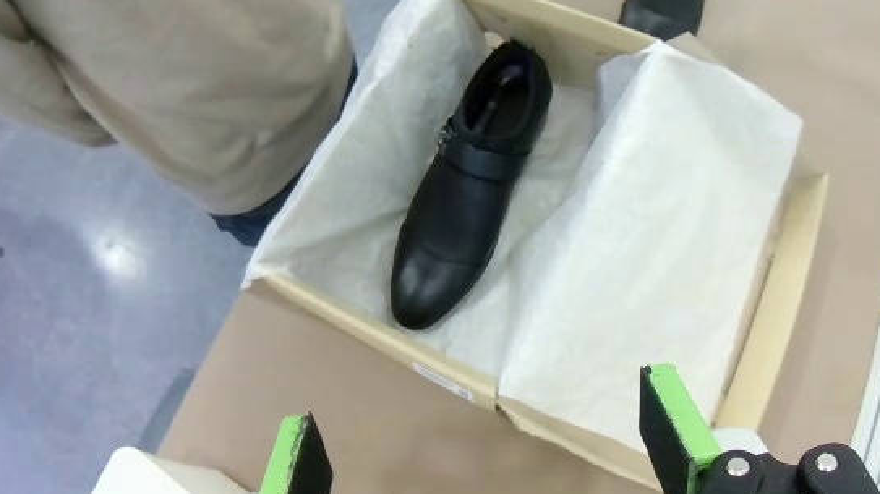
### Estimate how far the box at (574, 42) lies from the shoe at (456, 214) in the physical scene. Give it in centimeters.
20.5 cm

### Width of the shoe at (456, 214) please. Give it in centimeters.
7.5 cm

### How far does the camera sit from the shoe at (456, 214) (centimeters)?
49.1 cm

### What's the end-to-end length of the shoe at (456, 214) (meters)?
0.266 m

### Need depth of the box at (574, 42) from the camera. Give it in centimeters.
53.4 cm

